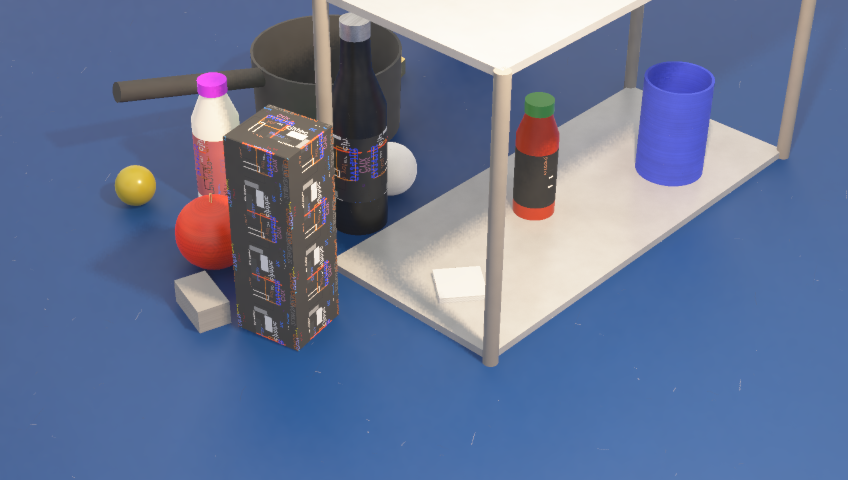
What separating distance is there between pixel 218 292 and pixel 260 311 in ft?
0.184

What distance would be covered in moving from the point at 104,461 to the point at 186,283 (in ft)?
0.730

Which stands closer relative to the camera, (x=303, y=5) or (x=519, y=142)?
(x=519, y=142)

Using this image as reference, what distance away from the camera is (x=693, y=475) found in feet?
4.017

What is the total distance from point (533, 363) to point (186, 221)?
36.4 centimetres

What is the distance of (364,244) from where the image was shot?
1.481 meters

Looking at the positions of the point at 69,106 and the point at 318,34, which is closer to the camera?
the point at 318,34

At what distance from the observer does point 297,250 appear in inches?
50.94

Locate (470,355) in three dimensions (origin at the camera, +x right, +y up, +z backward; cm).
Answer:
(4.3, -10.6, -135.1)

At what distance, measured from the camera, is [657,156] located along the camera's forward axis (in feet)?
5.111

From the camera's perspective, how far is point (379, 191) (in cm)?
148.9

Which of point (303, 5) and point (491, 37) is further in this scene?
point (303, 5)

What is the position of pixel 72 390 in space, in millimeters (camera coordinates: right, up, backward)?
(-313, -134, -1307)

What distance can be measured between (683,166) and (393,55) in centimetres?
36.0

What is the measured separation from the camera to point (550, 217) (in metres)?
1.523

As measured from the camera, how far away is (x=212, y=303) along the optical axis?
1.371m

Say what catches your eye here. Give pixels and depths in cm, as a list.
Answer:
- box [283, 225]: 127.7 cm

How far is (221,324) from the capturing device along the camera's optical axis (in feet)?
4.537
